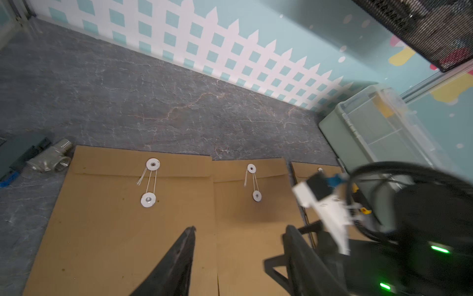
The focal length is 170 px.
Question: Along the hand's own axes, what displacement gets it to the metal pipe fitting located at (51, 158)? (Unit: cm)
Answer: Go 30.6 centimeters to the left, 5.4 centimeters down and 16.8 centimeters forward.

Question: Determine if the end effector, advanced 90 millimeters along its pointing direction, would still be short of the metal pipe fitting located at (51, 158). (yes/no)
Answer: yes

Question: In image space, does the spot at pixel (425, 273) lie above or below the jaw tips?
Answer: The spot at pixel (425, 273) appears below the jaw tips in the shot.

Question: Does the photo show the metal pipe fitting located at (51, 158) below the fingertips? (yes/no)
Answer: No.

